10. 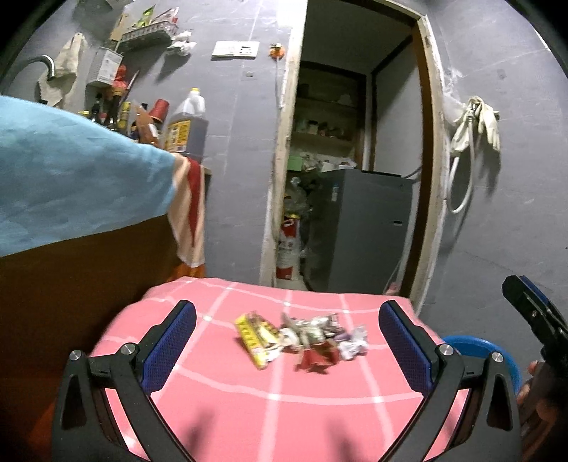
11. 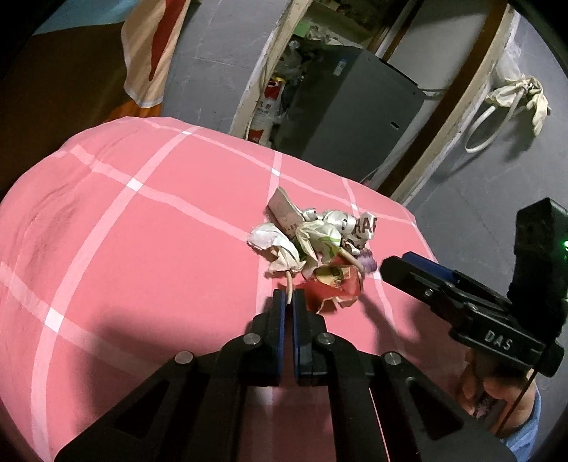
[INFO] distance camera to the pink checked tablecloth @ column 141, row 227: 107 millimeters
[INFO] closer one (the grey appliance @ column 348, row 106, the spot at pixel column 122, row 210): the spot at pixel column 122, row 210
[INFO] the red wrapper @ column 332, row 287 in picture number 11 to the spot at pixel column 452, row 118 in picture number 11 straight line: 918 millimeters
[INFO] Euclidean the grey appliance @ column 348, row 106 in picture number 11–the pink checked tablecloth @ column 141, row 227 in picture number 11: 1016 millimeters
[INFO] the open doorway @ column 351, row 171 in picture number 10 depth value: 1060 millimeters
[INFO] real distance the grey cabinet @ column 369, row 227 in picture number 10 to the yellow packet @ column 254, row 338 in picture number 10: 1067 millimeters
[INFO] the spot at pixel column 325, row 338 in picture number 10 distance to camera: 242 millimeters
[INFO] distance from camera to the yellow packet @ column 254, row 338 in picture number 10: 227 millimeters
